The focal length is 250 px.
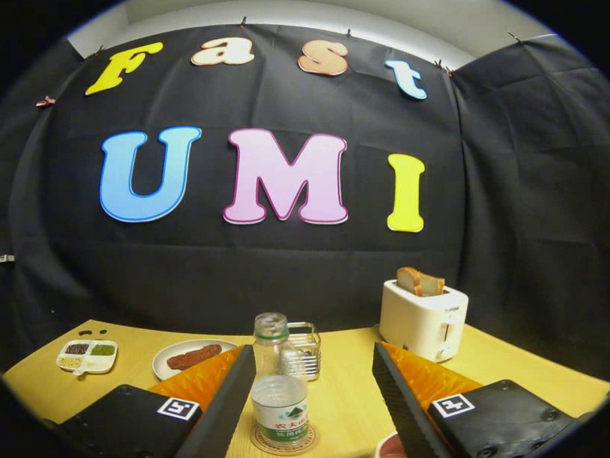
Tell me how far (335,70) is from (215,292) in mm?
959

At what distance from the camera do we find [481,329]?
2.291ft

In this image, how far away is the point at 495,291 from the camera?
68.9cm

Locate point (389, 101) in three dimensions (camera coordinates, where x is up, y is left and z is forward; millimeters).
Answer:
(565, -311, 782)

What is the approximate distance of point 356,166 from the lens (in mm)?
716

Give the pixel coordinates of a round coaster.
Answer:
(284,450)

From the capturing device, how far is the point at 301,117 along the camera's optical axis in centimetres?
68.6

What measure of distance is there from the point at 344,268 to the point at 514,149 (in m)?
0.852

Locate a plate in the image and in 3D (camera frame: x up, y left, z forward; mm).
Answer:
[164,367], at (-292, 276, 343)

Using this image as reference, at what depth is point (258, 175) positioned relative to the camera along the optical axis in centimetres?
63.8

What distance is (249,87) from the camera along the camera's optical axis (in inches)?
25.79

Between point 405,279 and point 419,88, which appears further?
point 419,88

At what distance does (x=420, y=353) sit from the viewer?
0.375m

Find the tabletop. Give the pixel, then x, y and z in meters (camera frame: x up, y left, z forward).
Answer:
(348,410), at (-0.311, -0.062, 0.270)

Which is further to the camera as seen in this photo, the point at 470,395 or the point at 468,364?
the point at 468,364

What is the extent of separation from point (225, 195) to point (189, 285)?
0.938ft

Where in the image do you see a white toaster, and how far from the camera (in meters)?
(423, 319), 0.374 meters

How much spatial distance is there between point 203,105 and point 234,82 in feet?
0.462

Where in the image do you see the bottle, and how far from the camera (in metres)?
(278, 387), 0.174 metres

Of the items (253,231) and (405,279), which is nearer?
(405,279)

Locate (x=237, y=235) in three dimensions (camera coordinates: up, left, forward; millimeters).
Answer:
(-17, 175, 621)

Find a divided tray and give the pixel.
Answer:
[87,356]

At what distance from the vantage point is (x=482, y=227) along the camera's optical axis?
0.781 m
